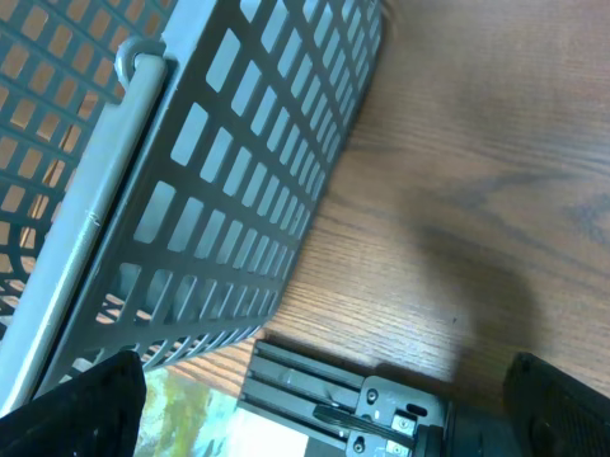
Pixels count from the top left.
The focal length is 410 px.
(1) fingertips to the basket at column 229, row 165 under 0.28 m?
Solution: Yes.
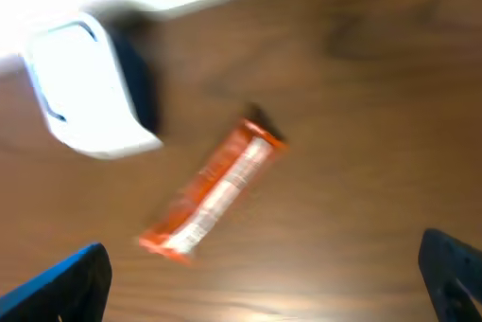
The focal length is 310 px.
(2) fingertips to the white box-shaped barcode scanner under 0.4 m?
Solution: Yes.
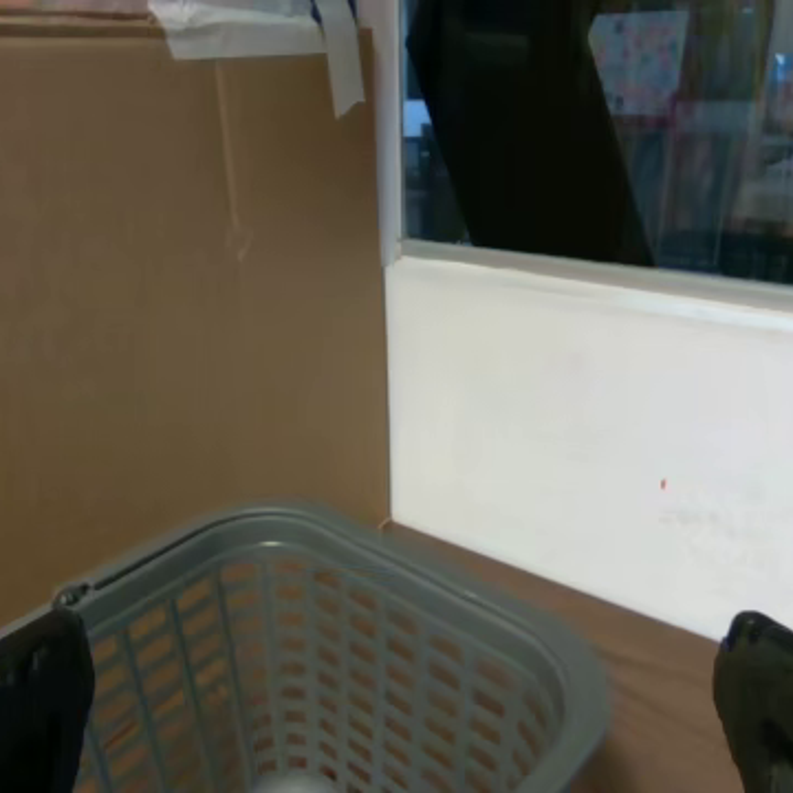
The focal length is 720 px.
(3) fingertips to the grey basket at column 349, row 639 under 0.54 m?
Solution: Yes.
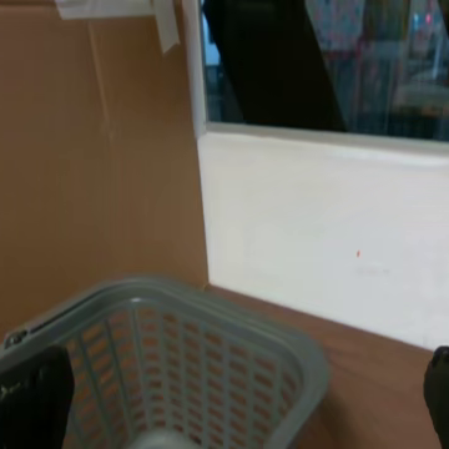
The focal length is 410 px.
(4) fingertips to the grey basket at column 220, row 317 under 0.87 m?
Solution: Yes.
